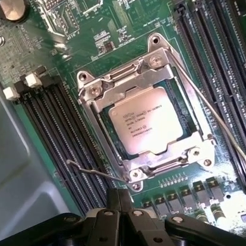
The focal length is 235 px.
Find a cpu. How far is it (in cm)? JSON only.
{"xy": [148, 127], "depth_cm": 16.5}
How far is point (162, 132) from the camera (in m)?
0.164
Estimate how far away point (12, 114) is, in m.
0.185
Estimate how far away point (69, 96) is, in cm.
17.8
